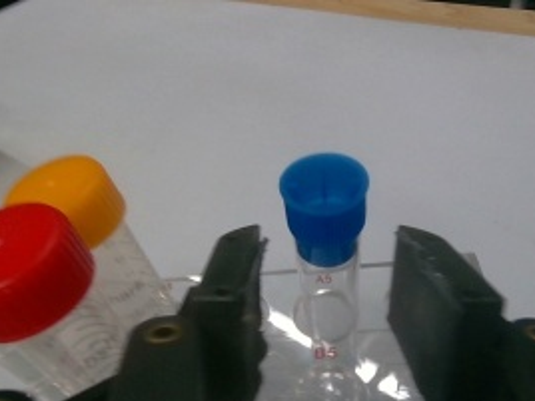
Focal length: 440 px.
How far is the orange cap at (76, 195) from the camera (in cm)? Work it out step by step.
Actual span ~ 2.0 cm
Endpoints: (31, 172), (122, 218)
Span in pixels = sqrt((122 - 31)**2 + (218 - 172)**2) = 102 px
Distance from the camera = focal length * actual span / span in pixels = 440 * 2.0 / 102 = 8.6 cm
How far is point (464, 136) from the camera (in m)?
0.267
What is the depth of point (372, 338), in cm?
18.6
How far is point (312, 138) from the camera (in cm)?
28.9
